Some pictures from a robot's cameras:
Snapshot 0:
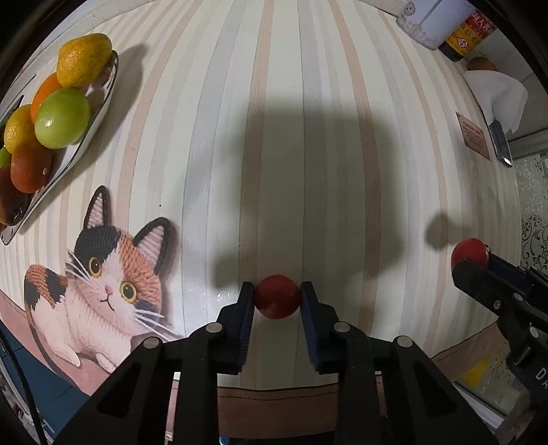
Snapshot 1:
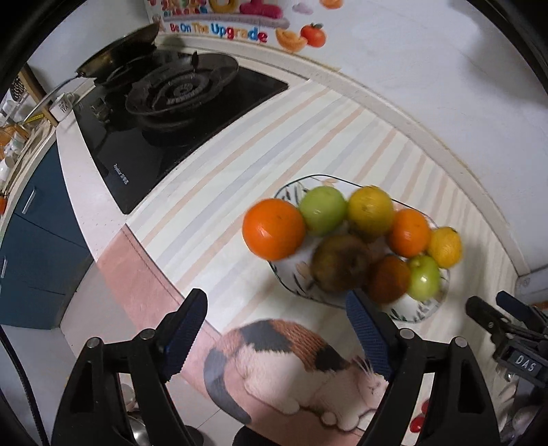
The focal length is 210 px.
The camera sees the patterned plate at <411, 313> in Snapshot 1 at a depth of 218 millimeters.
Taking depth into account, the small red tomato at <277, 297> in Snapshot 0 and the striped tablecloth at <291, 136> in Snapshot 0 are 104 millimeters apart.
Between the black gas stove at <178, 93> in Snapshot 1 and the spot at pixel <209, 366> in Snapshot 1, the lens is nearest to the spot at pixel <209, 366> in Snapshot 1.
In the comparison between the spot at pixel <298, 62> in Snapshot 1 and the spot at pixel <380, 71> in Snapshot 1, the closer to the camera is the spot at pixel <380, 71> in Snapshot 1.
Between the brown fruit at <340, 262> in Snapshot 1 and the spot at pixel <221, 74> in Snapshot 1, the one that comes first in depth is the brown fruit at <340, 262> in Snapshot 1.
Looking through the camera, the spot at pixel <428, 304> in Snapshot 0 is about 142 millimeters away.
